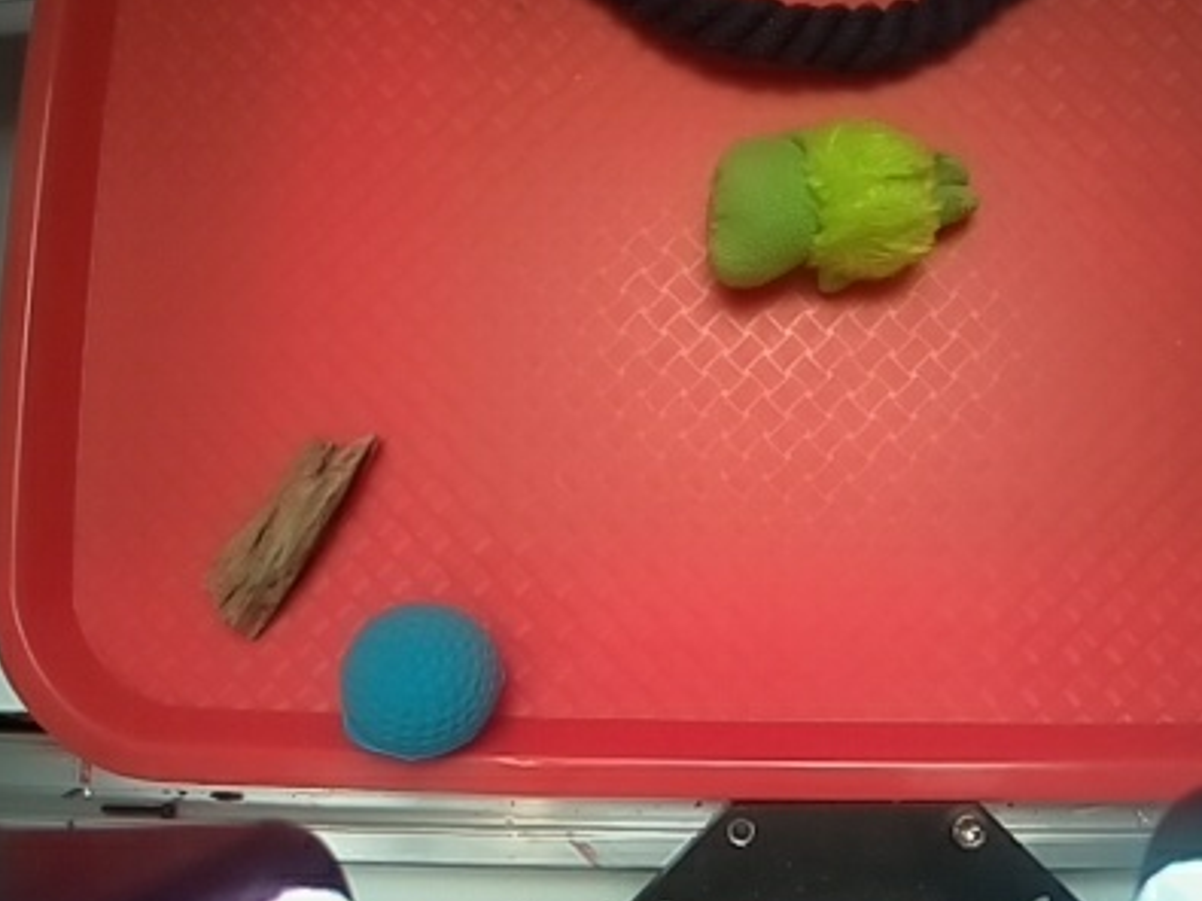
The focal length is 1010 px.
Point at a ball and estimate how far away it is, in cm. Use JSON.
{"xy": [418, 683], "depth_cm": 25.4}
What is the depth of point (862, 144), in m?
0.25
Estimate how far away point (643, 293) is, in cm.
29.1
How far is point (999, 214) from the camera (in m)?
0.29
